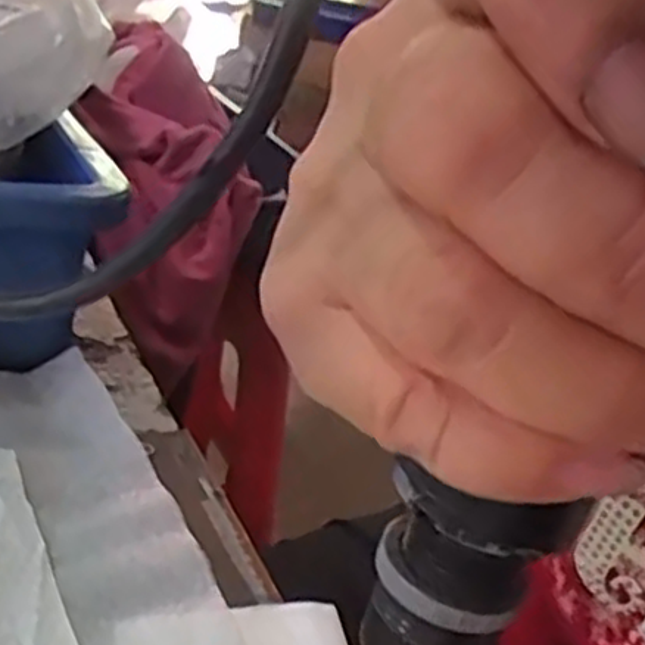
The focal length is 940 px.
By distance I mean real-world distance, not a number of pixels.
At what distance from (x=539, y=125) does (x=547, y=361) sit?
0.029 metres

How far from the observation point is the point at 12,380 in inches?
13.34

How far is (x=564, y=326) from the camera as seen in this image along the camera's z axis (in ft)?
0.412

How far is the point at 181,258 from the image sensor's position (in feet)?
2.589

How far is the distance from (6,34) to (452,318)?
276 millimetres

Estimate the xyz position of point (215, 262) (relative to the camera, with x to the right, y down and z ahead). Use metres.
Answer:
(-0.094, -0.051, 0.819)

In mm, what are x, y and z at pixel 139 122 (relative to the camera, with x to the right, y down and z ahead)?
(-157, -168, 807)

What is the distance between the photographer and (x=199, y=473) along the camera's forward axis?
12.37 inches

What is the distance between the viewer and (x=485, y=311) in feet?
0.410

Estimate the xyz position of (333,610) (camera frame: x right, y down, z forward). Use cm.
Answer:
(0.3, 7.9, 25.4)

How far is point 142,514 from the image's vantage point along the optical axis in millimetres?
277

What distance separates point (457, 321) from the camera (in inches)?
4.95

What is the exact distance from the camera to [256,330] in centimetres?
105.5

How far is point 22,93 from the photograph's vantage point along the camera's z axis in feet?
1.139

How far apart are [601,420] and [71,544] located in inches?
7.14
